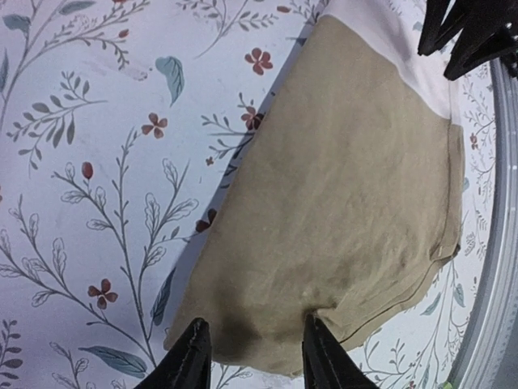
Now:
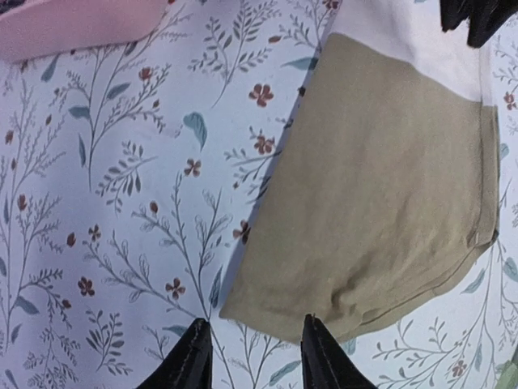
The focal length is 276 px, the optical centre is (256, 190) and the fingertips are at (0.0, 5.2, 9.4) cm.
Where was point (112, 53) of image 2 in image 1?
out of view
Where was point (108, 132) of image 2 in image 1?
[48, 54]
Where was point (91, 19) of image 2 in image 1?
out of view
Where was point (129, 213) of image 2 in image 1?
[49, 173]
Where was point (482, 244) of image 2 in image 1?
[444, 258]
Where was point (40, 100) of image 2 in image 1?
out of view
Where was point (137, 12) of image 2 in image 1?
out of view
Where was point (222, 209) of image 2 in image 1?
[186, 190]
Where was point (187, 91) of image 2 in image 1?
[169, 29]
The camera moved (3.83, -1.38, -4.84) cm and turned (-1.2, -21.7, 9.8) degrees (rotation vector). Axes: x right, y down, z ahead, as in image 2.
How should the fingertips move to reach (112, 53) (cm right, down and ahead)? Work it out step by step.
In image 1: out of view, so can't triangulate
Depth by eye ≈ 19.4 cm
Right of the camera ≈ -12.4 cm
Down from the camera ≈ -11.7 cm
Offset = (right, down, depth) - fingertips = (-12.4, -11.7, 19.4) - (0.0, 5.2, 9.4) = (-12.4, -16.9, 10.0) cm
Would closing now pinch that exact spot? no
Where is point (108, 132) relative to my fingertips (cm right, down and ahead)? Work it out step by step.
In image 1: (48, 54)
Lens distortion: too large to triangulate
Depth by eye ≈ 18.8 cm
Right of the camera ≈ -11.3 cm
Down from the camera ≈ -4.5 cm
Offset = (right, down, depth) - fingertips = (-11.3, -4.5, 18.8) - (0.0, 5.2, 9.4) = (-11.3, -9.7, 9.4) cm
Would closing now pinch that exact spot? no
